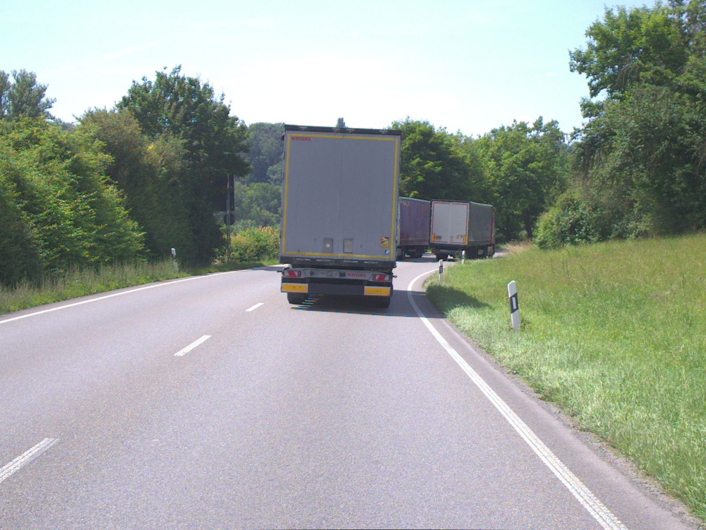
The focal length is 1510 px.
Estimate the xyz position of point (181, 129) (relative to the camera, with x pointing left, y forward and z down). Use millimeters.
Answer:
(7521, 66341, -5910)

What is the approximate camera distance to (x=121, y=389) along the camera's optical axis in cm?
1501

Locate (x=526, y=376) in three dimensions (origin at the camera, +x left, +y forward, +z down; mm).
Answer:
(-2023, 17663, 1294)

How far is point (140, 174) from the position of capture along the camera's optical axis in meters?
55.6

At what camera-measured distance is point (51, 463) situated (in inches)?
402

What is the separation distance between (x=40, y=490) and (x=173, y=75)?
6056cm

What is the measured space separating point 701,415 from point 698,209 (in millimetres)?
68627

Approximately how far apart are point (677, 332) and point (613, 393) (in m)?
8.53

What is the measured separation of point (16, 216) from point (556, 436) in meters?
27.0

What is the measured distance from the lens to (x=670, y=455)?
32.5 feet

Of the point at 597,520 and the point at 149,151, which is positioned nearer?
the point at 597,520

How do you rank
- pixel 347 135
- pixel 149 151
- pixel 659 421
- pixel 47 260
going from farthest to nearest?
1. pixel 149 151
2. pixel 47 260
3. pixel 347 135
4. pixel 659 421

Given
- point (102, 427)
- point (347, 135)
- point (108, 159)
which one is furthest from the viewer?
point (108, 159)

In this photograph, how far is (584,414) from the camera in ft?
43.6

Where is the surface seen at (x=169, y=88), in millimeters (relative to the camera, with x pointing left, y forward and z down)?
(8144, 67044, -7731)

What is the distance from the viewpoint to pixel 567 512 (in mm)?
8676

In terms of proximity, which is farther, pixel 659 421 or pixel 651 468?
pixel 659 421

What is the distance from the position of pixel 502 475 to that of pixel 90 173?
132ft

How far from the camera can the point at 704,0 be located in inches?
3048

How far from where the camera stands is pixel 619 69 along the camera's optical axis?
3110 inches

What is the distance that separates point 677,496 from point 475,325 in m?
18.3

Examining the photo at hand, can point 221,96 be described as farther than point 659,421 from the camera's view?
Yes

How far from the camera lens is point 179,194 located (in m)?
61.3
